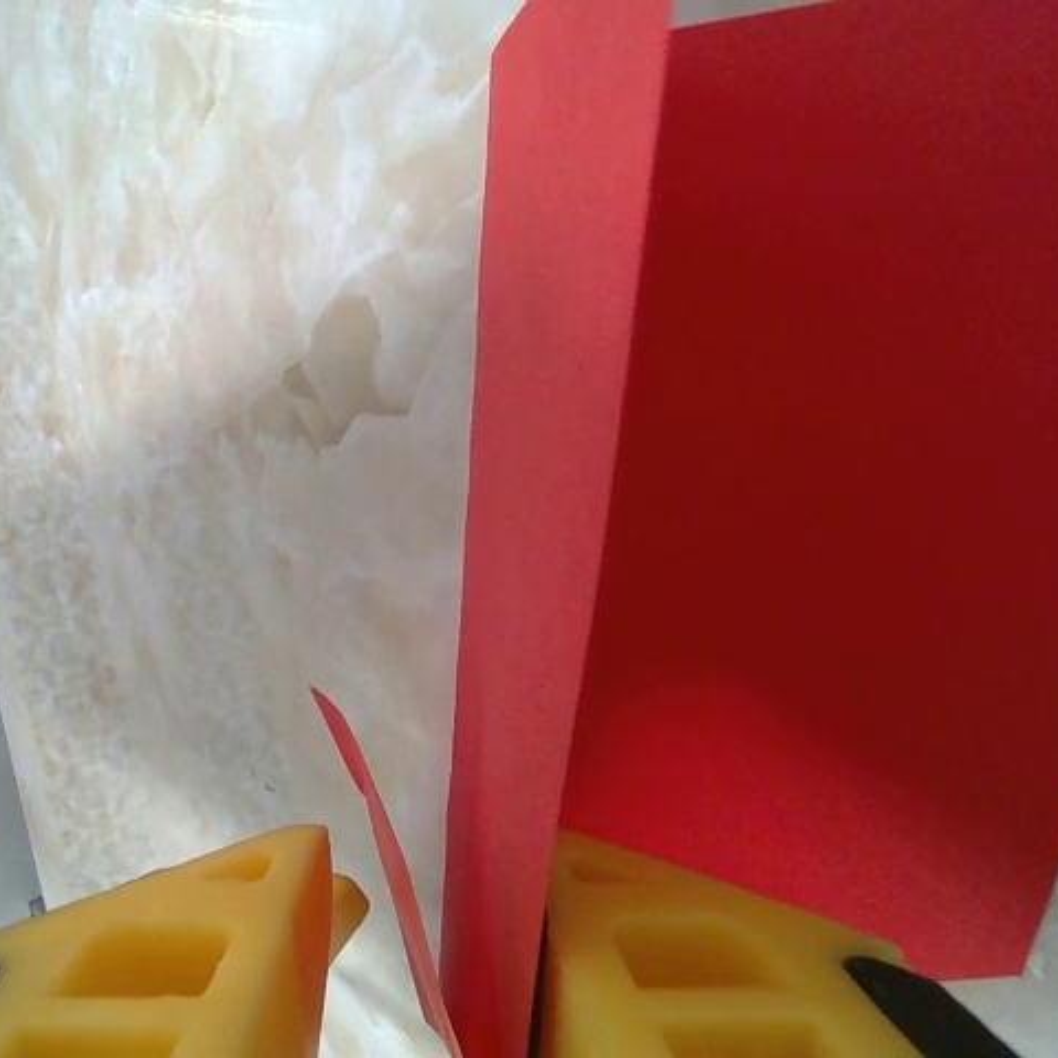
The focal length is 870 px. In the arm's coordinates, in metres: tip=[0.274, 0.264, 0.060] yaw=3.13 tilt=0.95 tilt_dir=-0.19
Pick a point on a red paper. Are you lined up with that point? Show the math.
Red paper: at (845, 688)
Where the gripper would land if it went straight down: (684, 738)
Gap right in the image ~ 0.017 m
Gap up in the image ~ 0.012 m
Image right, in the arm's axes = (cos(yaw), sin(yaw)) = (cos(3.13), sin(3.13)) = (-1.000, 0.012)
Image up, in the arm's axes = (-sin(yaw), cos(yaw)) = (-0.012, -1.000)
Move = gap right * image right + gap up * image up = 0.017 * (-1.000, 0.012) + 0.012 * (-0.012, -1.000) = (-0.017, -0.012) m
Goal = tip + move = (0.274, 0.264) + (-0.017, -0.012) = (0.257, 0.252) m
Distance to move = sqrt((-0.017)**2 + (-0.012)**2) = 0.021 m
Lined up (within 0.02 m)? 0.021 >= 0.02, so no
